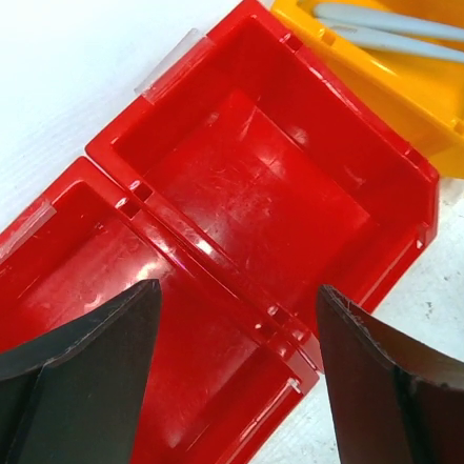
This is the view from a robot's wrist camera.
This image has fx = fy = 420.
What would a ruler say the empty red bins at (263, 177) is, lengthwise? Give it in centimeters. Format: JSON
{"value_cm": 17.5}
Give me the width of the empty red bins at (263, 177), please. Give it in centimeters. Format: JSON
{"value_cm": 12.0}
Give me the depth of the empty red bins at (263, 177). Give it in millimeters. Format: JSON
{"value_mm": 286}
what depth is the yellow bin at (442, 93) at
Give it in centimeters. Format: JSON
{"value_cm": 31.1}
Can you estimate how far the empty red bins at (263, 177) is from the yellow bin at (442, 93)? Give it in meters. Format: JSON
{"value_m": 0.155}
